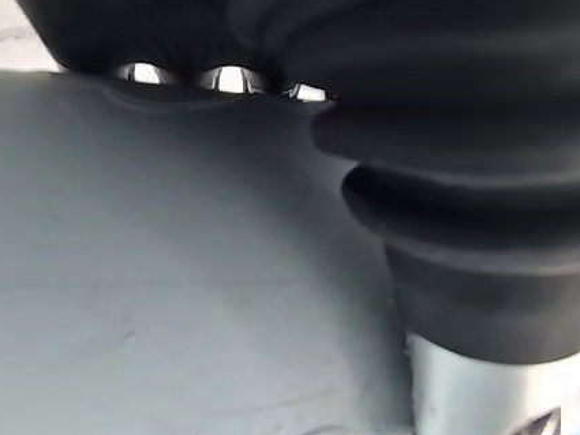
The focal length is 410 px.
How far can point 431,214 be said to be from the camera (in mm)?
58

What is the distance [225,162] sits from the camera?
0.079m

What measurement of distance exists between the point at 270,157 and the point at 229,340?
1.38 inches

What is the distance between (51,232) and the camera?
68mm

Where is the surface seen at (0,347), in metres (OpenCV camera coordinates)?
(-0.044, 0.020, 0.061)

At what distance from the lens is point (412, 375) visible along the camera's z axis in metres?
0.077

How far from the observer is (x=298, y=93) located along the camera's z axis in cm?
9.9

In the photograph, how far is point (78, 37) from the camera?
0.082 m

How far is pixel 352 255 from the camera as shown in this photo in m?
0.077

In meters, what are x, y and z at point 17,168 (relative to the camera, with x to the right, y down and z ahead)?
(-0.047, -0.008, 0.069)

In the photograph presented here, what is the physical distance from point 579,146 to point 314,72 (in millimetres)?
35

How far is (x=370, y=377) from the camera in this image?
0.076 metres

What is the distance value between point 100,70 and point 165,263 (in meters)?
0.053

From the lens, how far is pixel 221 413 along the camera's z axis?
70mm

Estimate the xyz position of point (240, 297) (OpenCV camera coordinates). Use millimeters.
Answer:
(-8, 14, 70)

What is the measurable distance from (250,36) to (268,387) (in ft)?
0.197

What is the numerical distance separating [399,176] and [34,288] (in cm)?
5.9

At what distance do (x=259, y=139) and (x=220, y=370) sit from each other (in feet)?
0.143
